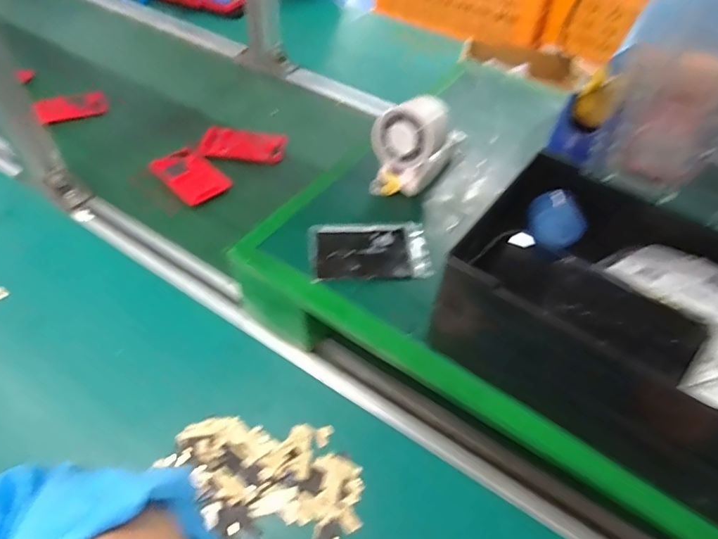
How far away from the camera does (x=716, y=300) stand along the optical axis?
1.101ft

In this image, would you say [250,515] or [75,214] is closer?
[250,515]

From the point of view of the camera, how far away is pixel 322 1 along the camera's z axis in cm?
117.2

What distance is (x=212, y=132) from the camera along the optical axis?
2.454 feet

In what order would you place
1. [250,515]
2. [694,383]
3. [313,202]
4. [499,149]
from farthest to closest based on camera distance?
[499,149], [313,202], [250,515], [694,383]

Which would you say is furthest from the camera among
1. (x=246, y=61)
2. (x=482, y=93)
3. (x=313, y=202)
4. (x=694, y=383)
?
(x=246, y=61)

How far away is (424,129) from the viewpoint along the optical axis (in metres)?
0.47

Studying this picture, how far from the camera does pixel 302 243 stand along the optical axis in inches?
18.83

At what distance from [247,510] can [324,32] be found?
1124 mm

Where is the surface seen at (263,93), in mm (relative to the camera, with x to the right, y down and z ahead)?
(-162, -298, 833)

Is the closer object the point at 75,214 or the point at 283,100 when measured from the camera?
the point at 75,214

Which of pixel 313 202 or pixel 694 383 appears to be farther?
pixel 313 202

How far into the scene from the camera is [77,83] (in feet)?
2.67

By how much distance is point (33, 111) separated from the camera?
2.402 feet

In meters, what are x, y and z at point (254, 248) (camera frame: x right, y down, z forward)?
(-0.101, -0.020, 0.475)

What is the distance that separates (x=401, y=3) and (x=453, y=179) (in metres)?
1.48

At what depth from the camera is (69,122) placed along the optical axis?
76.1cm

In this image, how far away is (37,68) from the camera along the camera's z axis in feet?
2.72

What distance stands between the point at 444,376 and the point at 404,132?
0.24 metres

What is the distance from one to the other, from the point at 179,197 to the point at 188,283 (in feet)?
0.51

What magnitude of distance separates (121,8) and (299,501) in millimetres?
1073

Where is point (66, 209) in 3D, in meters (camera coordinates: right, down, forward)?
(-0.384, -0.079, 0.646)

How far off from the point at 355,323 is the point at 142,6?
0.97 m
